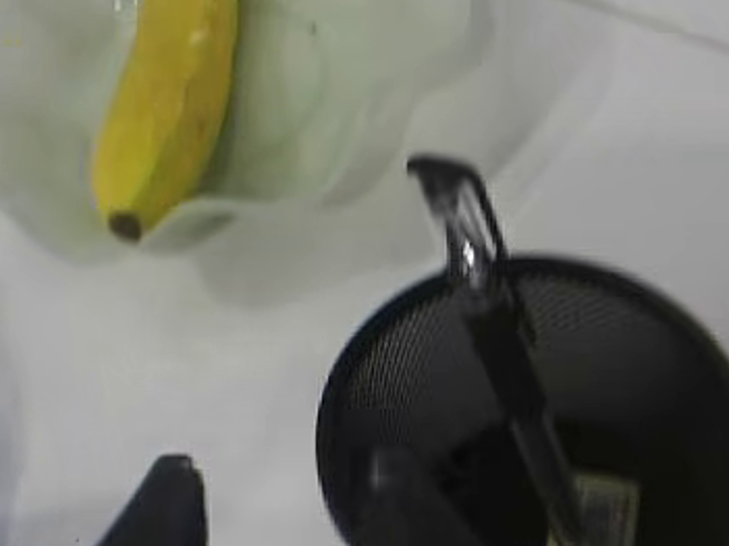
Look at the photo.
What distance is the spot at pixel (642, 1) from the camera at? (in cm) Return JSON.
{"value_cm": 38.5}

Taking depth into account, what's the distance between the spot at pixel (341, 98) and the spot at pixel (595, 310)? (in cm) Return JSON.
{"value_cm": 18.3}

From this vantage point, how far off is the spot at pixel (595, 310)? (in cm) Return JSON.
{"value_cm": 23.0}

